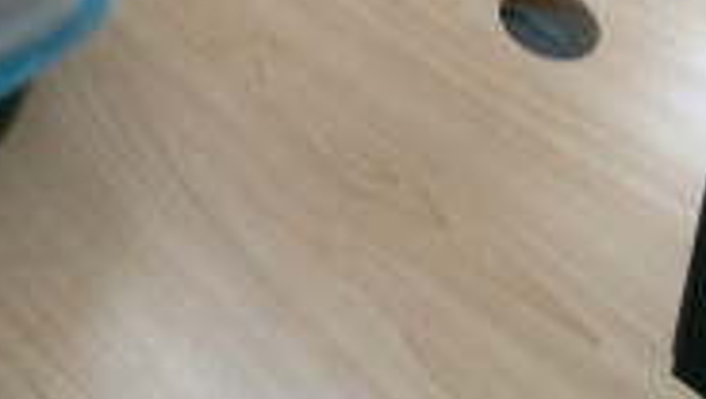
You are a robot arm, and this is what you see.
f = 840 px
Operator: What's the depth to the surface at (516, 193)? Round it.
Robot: 0.37 meters
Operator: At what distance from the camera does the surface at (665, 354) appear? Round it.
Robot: 0.35 meters
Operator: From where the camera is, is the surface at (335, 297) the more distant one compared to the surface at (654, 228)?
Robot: no
